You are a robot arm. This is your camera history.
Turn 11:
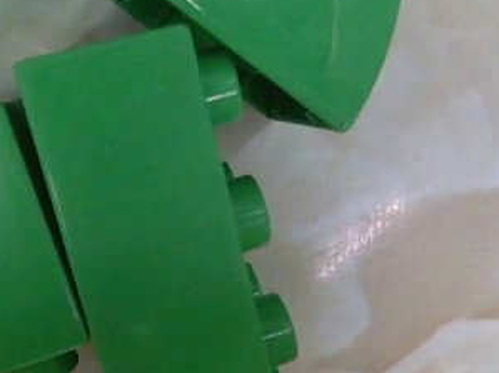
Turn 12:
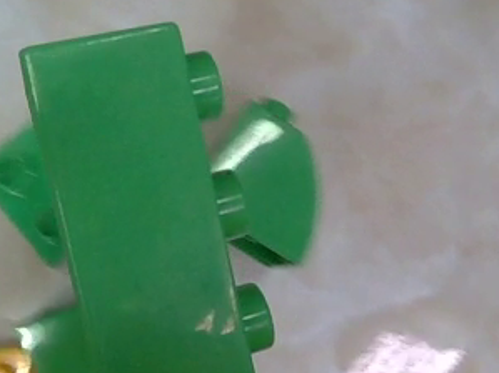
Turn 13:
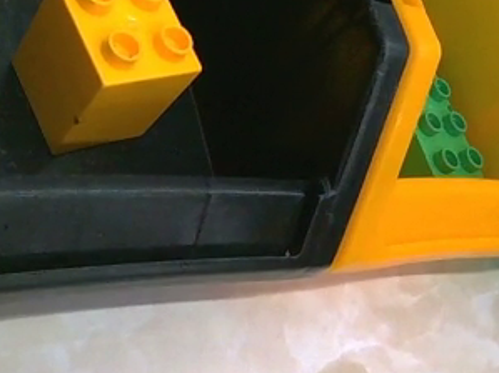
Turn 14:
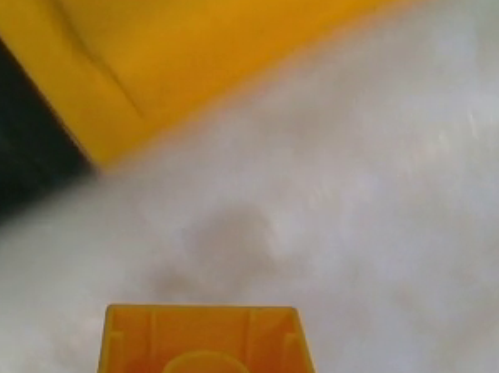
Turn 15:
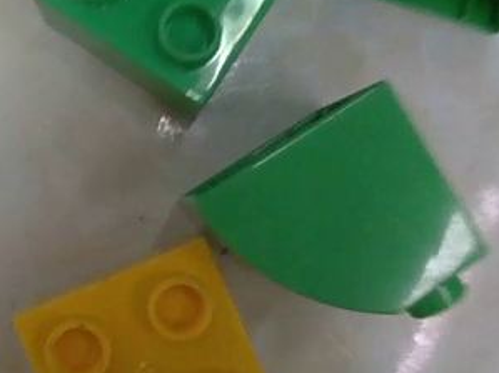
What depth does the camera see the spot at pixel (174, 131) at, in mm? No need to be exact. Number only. 118
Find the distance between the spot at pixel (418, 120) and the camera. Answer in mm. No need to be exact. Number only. 125
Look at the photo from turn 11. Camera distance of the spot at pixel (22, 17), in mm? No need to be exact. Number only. 95
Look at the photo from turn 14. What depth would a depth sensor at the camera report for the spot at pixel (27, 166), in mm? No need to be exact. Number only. 149
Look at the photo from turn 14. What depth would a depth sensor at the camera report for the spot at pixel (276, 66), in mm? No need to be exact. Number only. 165
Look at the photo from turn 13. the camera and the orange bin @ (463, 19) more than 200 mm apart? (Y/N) Y
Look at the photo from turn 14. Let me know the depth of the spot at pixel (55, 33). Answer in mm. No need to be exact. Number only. 131
